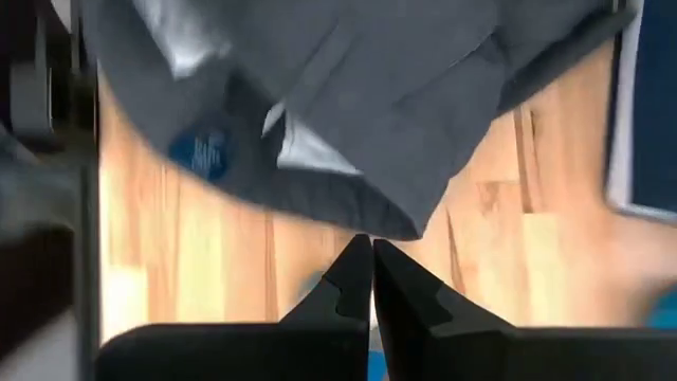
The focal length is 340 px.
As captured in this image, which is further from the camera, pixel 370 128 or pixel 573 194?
pixel 573 194

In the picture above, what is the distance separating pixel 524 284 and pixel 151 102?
34.1 centimetres

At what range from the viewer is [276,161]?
27.4 cm

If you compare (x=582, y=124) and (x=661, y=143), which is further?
(x=582, y=124)

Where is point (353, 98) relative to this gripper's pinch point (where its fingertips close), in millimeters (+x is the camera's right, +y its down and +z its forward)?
(0, -87, 141)

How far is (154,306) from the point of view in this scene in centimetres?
26.6

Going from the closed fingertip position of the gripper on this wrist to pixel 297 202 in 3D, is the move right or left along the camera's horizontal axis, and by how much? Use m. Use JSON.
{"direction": "left", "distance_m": 0.044}

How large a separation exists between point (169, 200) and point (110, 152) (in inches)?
2.41

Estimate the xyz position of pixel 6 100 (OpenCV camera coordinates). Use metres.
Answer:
(-0.219, -0.061, 0.223)

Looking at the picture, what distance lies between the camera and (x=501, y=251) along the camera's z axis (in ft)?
0.962

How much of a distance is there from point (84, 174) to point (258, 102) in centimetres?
15.0

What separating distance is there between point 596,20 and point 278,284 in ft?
1.169

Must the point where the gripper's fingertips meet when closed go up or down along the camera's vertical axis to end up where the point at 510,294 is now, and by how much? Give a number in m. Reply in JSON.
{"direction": "down", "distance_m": 0.069}

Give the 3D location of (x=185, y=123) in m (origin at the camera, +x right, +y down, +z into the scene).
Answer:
(-0.121, -0.054, 0.267)

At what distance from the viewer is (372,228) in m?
0.275

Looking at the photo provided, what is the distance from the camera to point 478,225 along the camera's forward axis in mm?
293

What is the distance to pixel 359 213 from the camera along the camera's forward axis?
0.904ft

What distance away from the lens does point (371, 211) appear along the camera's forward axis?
27.6 centimetres

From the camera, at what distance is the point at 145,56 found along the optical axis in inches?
10.44

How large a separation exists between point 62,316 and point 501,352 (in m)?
0.329

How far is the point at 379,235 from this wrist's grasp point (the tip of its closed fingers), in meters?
0.169

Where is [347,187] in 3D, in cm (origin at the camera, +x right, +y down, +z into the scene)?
(0.6, -0.4, 27.7)

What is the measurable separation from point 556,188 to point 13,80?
0.419m

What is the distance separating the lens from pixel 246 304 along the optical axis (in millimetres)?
272
